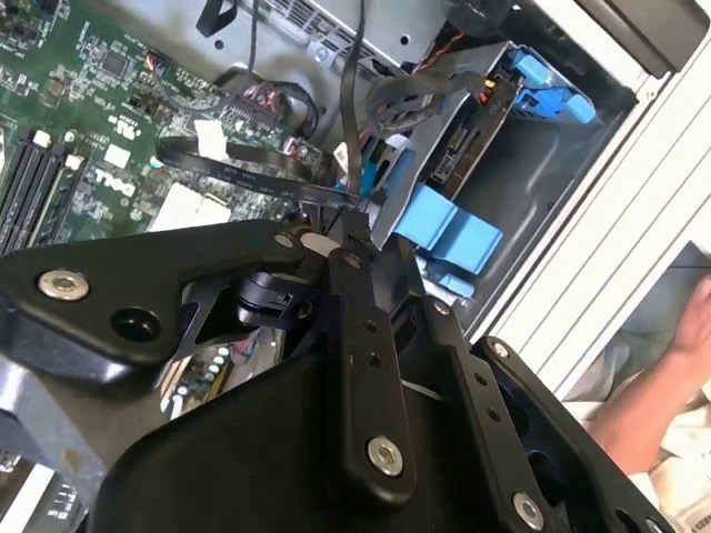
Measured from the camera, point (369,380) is 77 millimeters away.
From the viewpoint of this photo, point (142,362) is 63 millimeters away.
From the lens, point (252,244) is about 102 millimeters away.
